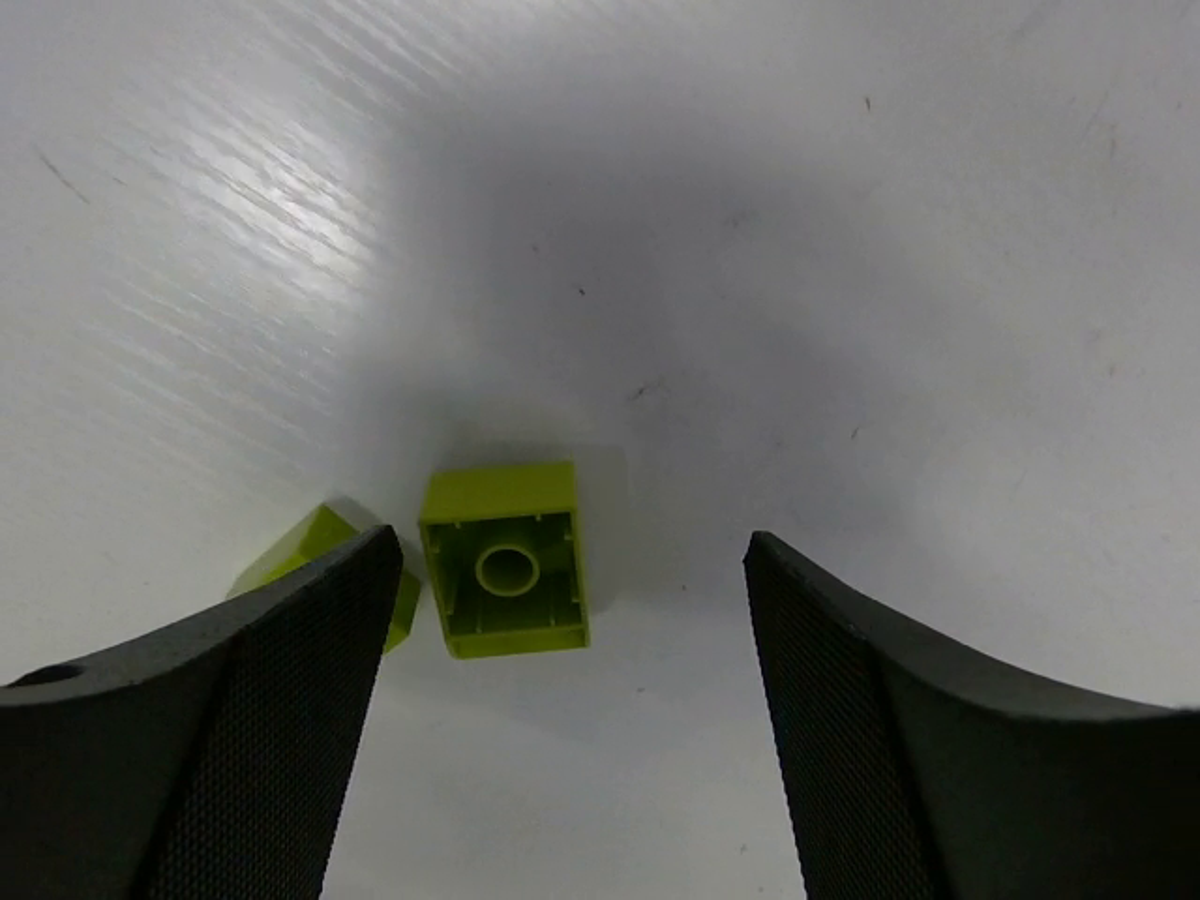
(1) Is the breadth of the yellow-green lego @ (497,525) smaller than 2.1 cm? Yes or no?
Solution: no
